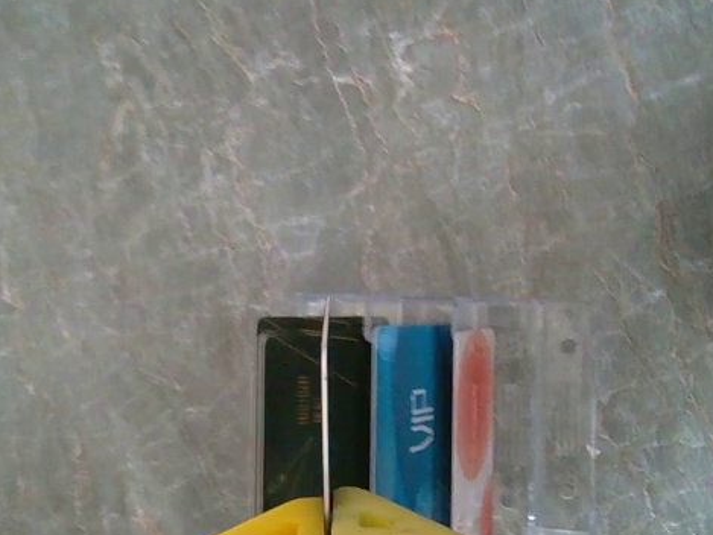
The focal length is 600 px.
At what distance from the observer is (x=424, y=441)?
0.199m

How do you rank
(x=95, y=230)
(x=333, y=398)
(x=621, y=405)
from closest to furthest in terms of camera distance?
(x=333, y=398) → (x=621, y=405) → (x=95, y=230)

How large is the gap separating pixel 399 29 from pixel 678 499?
0.239m

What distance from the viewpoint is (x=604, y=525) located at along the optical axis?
0.250 meters

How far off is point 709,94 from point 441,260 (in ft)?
0.419

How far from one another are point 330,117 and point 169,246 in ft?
0.342

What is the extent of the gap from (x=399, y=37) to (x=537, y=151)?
0.274 feet

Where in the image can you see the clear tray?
[560,440]

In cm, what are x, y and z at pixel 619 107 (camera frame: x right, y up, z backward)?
(11.2, 6.8, -26.2)

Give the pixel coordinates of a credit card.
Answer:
[326, 392]

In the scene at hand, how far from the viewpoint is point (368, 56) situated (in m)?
0.288

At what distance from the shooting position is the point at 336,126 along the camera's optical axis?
0.289 meters

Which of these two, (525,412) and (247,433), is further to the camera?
(247,433)

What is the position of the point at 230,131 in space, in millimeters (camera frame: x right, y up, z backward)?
(-63, 68, -301)

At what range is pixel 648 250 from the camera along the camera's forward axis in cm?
25.5

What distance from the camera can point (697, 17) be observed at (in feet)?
0.847

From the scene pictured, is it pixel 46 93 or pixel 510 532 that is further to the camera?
pixel 46 93

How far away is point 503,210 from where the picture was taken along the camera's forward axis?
0.882ft

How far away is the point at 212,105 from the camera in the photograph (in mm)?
304
